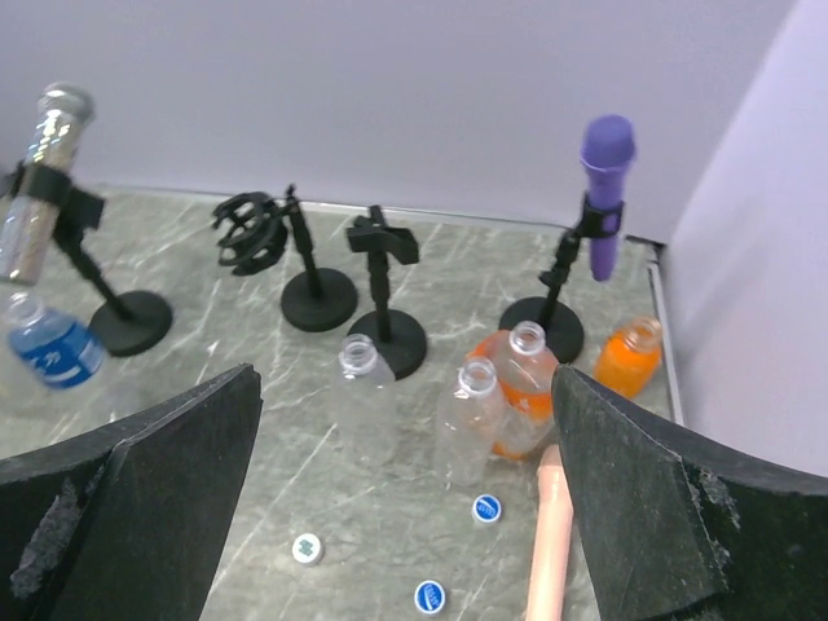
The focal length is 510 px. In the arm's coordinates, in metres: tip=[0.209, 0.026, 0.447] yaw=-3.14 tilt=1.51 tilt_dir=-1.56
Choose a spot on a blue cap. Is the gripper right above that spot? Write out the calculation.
Blue cap: pixel (430, 595)
Going straight down, the gripper lands at: (433, 587)
Error right in the picture ≈ -0.003 m
Error up in the picture ≈ -0.007 m
Picture right, in the arm's axes = (cos(yaw), sin(yaw)) = (cos(-3.14), sin(-3.14)) = (-1.000, -0.002)
Picture up, in the arm's axes = (-sin(yaw), cos(yaw)) = (0.002, -1.000)
Move = error right · picture right + error up · picture up = -0.003 · (-1.000, -0.002) + (-0.007) · (0.002, -1.000) = (0.003, 0.007) m
New position = tip + move = (0.209, 0.026) + (0.003, 0.007) = (0.212, 0.033) m
Distance to move = √(0.003² + 0.007²) = 0.008 m
Lined up (within 0.02 m)? 0.008 < 0.02, so yes
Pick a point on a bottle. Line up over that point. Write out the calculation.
Bottle: pixel (470, 417)
Going straight down, the gripper lands at: (433, 587)
Error right in the picture ≈ 0.035 m
Error up in the picture ≈ 0.114 m
Picture right, in the arm's axes = (cos(yaw), sin(yaw)) = (cos(-3.14), sin(-3.14)) = (-1.000, -0.002)
Picture up, in the arm's axes = (-sin(yaw), cos(yaw)) = (0.002, -1.000)
Move = error right · picture right + error up · picture up = 0.035 · (-1.000, -0.002) + 0.114 · (0.002, -1.000) = (-0.035, -0.114) m
New position = tip + move = (0.209, 0.026) + (-0.035, -0.114) = (0.174, -0.088) m
Distance to move = √((-0.035)² + (-0.114)²) = 0.119 m
Lined up to begin with (within 0.02 m)? 0.119 ≥ 0.02, so no
